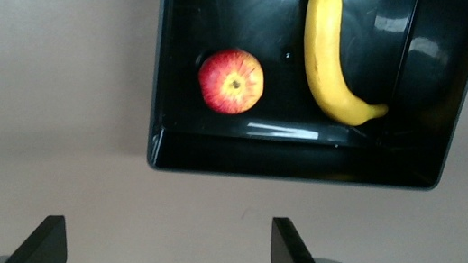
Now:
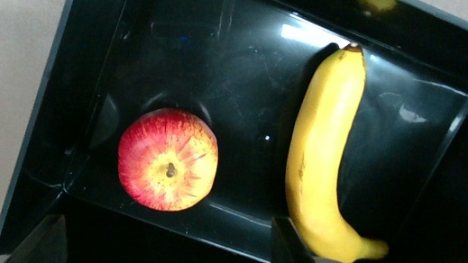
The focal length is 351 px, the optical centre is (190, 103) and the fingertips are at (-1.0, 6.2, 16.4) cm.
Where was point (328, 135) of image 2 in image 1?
[327, 38]
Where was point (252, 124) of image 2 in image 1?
[276, 48]
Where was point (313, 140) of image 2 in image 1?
[318, 45]
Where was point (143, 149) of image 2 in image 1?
[217, 74]
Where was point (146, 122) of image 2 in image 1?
[213, 59]
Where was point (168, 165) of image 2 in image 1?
[233, 82]
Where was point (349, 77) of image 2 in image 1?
out of view
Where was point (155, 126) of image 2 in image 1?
[220, 59]
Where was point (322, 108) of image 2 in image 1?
[318, 23]
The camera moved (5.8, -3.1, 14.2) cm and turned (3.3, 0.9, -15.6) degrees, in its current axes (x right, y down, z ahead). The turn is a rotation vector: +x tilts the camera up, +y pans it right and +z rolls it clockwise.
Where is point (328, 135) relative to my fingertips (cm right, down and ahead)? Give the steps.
Match in image 1: (327, 38)
Lens distortion: small
Corrected for the turn = (327, 38) rotated by (-3.3, -0.9, 15.6) degrees = (330, 97)
Disparity in y = 97 - 135 = -38 px
Pixels from centre = 97 - 103 = -6 px
Depth = (focal length * move down - pixels from centre * move ahead) / disparity = (351 * (-3.1) - (-6) * 14.2) / (-38) = (-1088.1 - (-85.2)) / (-38) = -1002.9 / (-38) = 26.4 cm
Right of the camera = (x - centre x) * depth / focal length = (328 - 190) * 26.4 / 351 = 10.4 cm
Down from the camera = (y - centre y) * depth / focal length = (135 - 103) * 26.4 / 351 = 2.4 cm
Offset = (right, down, depth) - fingertips = (10.4, 2.4, 26.4) - (-1.0, 6.2, 16.4) = (11.4, -3.8, 10.0) cm
Between the fingers? no
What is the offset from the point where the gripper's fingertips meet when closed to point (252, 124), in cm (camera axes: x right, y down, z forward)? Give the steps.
Match in image 1: (276, 48)
Lens distortion: small
Corrected for the turn = (276, 48) rotated by (-3.3, -0.9, 15.6) degrees = (279, 93)
Disparity in y = 93 - 124 = -31 px
Pixels from centre = 93 - 103 = -10 px
Depth = (focal length * move down - pixels from centre * move ahead) / disparity = (351 * (-3.1) - (-10) * 14.2) / (-31) = (-1088.1 - (-142)) / (-31) = -946.1 / (-31) = 30.5 cm
Right of the camera = (x - centre x) * depth / focal length = (252 - 190) * 30.5 / 351 = 5.4 cm
Down from the camera = (y - centre y) * depth / focal length = (124 - 103) * 30.5 / 351 = 1.8 cm
Offset = (right, down, depth) - fingertips = (5.4, 1.8, 30.5) - (-1.0, 6.2, 16.4) = (6.4, -4.4, 14.1) cm
Between the fingers? no
